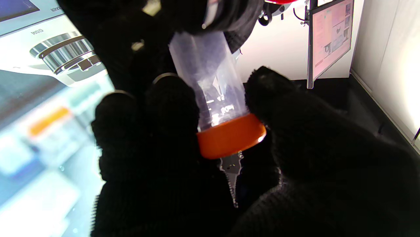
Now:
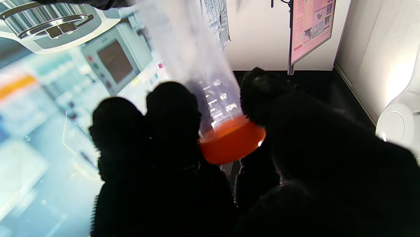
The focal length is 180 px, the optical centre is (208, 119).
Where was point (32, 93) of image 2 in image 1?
[66, 124]
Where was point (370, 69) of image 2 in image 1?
[391, 75]
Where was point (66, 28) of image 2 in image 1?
[95, 59]
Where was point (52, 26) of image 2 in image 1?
[82, 59]
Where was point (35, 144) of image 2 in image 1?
[68, 173]
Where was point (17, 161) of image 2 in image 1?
[52, 191]
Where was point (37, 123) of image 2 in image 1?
[70, 152]
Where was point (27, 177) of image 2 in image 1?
[61, 206]
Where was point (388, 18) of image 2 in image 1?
[406, 23]
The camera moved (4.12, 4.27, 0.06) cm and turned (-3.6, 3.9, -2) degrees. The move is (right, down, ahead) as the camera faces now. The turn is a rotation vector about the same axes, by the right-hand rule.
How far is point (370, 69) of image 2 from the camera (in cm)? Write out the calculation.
Match in image 1: (391, 75)
Lens distortion: small
Without the rotation = (391, 75) rotated by (3.6, -3.9, 2) degrees = (372, 72)
Parallax in y = 72 − 69 = 3 px, too small to triangulate
Depth ≈ 271.7 cm
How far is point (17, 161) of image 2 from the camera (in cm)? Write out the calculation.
Match in image 1: (52, 191)
Lens distortion: too large to triangulate
Depth ≈ 48.8 cm
